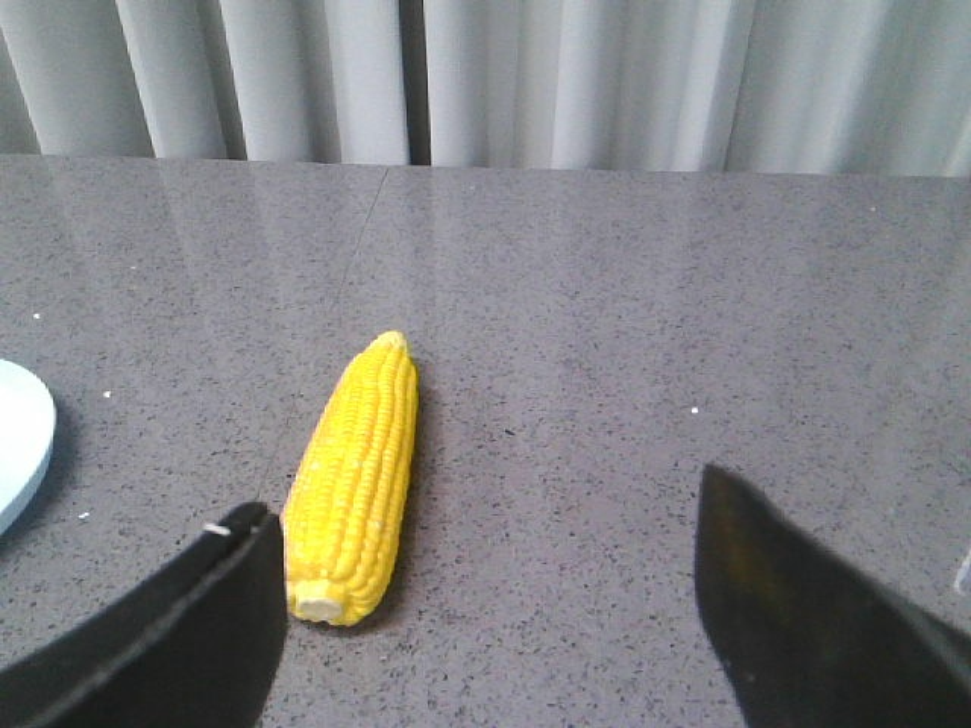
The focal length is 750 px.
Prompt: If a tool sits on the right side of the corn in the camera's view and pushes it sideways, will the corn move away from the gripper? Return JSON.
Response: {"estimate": "yes"}

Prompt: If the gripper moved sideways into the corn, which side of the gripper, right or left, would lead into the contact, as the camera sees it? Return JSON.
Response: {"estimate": "left"}

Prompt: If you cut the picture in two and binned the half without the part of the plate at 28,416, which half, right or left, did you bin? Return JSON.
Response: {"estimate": "right"}

